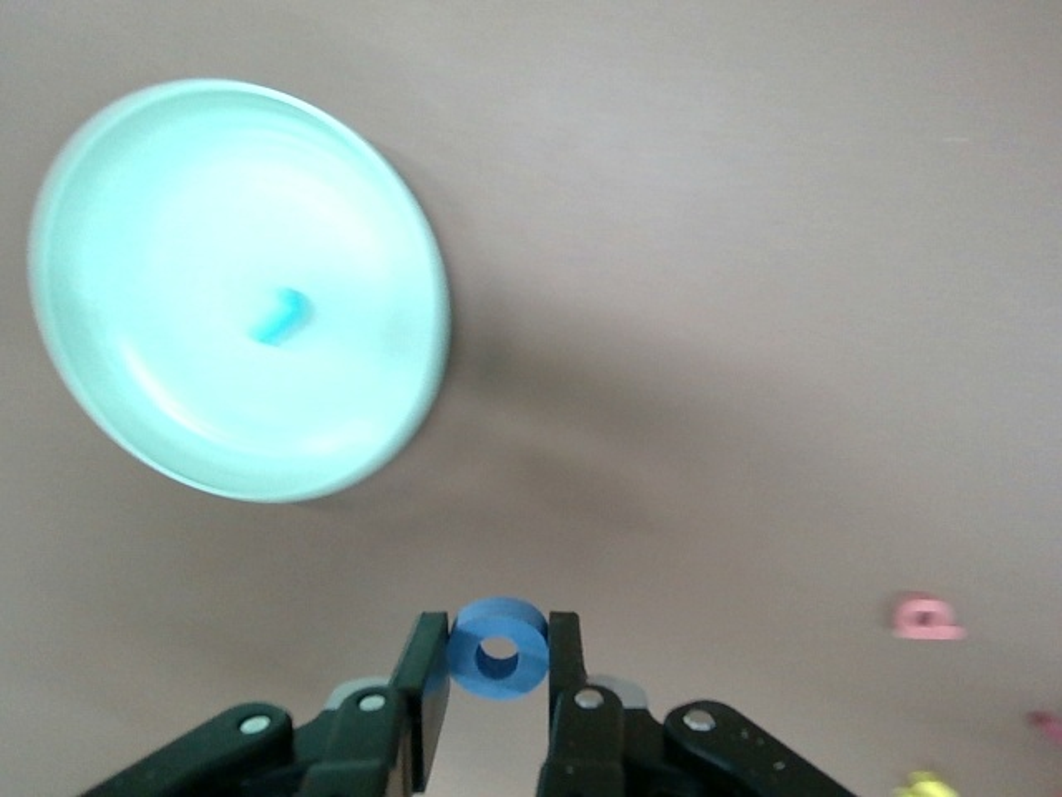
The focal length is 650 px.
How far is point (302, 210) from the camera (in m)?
0.311
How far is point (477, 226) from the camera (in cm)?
31.2
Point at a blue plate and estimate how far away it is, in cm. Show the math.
Location: (238, 281)
Opposite edges: (151, 466), (326, 115)
Size in pixels = sqrt((326 - 151)^2 + (466 - 115)^2) = 392 px
True size ≈ 19.5 cm
Depth = focal length * true size / size in pixels = 650 * 19.5 / 392 = 32.3 cm
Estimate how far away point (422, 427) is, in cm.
34.1
